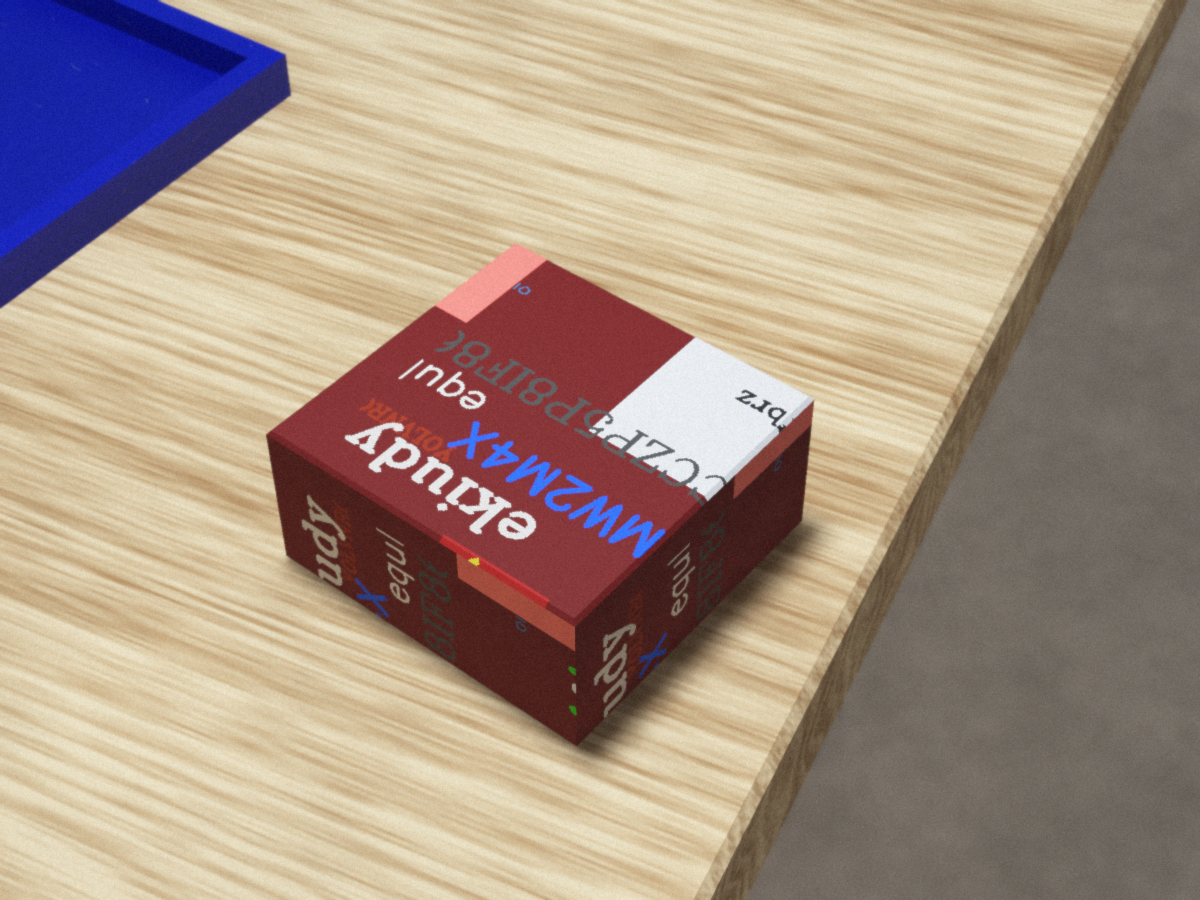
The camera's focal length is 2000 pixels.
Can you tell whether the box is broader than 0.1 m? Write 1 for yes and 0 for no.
0
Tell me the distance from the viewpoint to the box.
0.334 m
